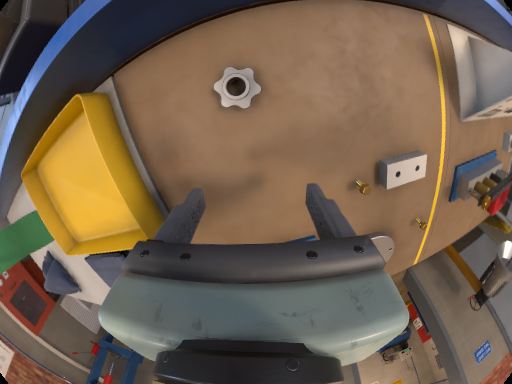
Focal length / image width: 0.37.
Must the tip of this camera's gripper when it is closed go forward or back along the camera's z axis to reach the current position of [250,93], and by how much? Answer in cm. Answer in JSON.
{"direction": "forward", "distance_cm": 2.8}

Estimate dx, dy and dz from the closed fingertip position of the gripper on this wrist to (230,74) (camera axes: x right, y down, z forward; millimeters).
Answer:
(-27, -134, 17)

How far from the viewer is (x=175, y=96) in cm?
20.3

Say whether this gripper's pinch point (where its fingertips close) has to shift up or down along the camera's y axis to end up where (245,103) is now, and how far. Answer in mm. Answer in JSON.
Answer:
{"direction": "up", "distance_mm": 103}

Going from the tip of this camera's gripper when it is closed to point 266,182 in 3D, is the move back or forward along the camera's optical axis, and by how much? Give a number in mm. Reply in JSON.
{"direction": "forward", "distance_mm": 94}

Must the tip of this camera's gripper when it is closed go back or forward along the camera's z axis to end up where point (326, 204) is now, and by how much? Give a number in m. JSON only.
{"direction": "back", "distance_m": 0.041}

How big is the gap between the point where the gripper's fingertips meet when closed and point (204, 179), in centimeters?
11.8

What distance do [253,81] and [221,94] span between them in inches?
1.53

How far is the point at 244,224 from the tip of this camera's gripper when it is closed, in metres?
0.14

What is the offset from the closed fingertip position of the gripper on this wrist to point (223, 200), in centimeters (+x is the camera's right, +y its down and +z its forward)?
(-4.6, 0.9, 10.7)

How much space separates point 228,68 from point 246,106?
50mm

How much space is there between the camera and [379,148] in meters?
0.23

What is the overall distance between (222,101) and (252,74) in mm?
46

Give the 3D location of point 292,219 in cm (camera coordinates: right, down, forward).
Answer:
(5.6, 4.2, 28.6)

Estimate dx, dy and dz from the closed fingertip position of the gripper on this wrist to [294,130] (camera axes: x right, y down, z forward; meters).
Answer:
(0.049, -0.080, 0.060)

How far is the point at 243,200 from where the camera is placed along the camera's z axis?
10.66 inches

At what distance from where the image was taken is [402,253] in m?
0.34

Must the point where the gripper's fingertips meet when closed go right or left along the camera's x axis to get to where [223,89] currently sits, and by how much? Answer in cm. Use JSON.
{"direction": "left", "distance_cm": 3.3}

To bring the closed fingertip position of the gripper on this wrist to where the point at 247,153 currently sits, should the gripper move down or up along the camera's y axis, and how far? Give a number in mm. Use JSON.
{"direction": "up", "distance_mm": 53}

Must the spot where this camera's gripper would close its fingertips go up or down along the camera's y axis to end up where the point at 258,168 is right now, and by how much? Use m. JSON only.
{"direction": "up", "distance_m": 0.034}
